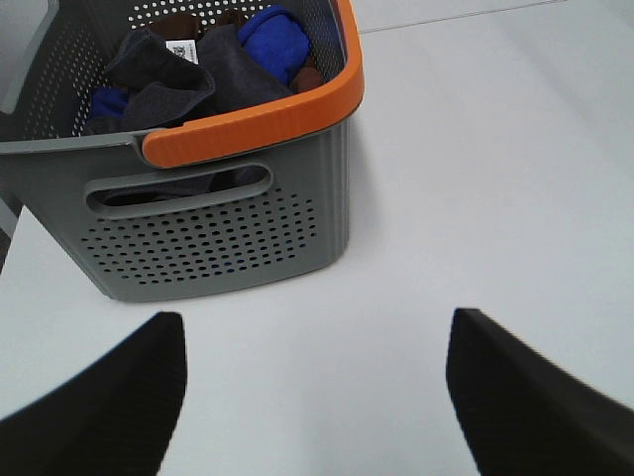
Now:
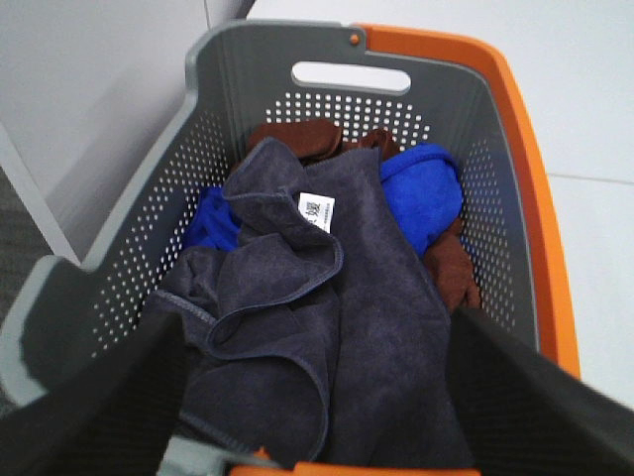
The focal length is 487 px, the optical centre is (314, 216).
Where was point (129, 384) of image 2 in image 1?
on the gripper
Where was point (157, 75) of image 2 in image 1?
[24, 29]
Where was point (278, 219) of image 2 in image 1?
[152, 62]
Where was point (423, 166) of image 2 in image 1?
[270, 22]
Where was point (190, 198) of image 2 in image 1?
[81, 94]
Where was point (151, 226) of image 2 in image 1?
[51, 104]
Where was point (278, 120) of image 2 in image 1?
[142, 24]
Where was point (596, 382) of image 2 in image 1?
[441, 144]
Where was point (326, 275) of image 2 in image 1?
[204, 94]
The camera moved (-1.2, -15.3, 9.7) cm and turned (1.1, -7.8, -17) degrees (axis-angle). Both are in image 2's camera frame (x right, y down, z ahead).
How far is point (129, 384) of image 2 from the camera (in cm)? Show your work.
Same point in image 1: it moves with the camera, so can't triangulate
Estimated depth ≈ 8.8 cm
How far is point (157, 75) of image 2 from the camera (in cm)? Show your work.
Same point in image 1: (24, 29)
Lens distortion: small
Corrected for the turn = (24, 29) rotated by (-1.1, 7.8, 17) degrees = (168, -12)
Parallax in y = -12 − 75 = -87 px
Pixels from centre = -12 − 216 = -228 px
Depth = (focal length × move down − pixels from centre × move ahead) / parallax = (487 × (-15.3) − (-228) × 9.7) / (-87) = (-7451.1 − (-2211.6)) / (-87) = -5239.5 / (-87) = 60.2 cm
